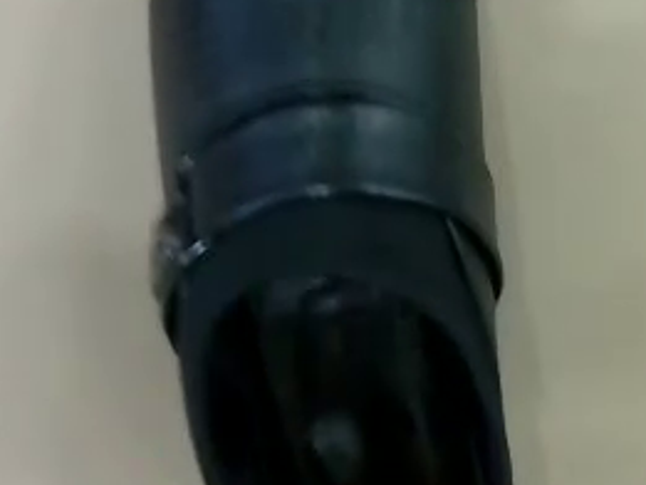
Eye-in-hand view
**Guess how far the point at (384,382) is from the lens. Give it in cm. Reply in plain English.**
The point at (384,382) sits 19 centimeters from the camera.

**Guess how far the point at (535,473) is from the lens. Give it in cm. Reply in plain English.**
The point at (535,473) sits 28 centimeters from the camera.

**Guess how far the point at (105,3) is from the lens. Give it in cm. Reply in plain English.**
The point at (105,3) sits 26 centimeters from the camera.

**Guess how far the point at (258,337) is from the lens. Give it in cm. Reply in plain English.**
The point at (258,337) sits 19 centimeters from the camera.

